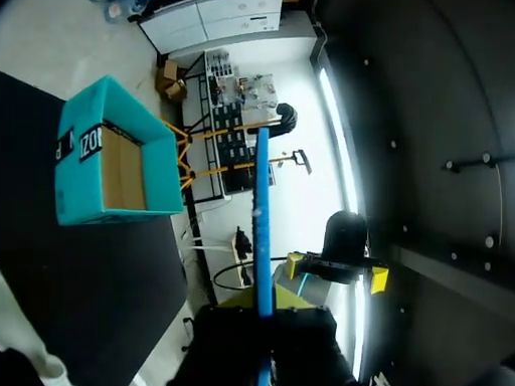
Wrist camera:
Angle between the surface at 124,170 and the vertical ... 89 deg
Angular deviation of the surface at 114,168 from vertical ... 89 deg
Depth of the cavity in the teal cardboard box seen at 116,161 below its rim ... 0.148 m
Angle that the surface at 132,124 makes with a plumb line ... 0 deg
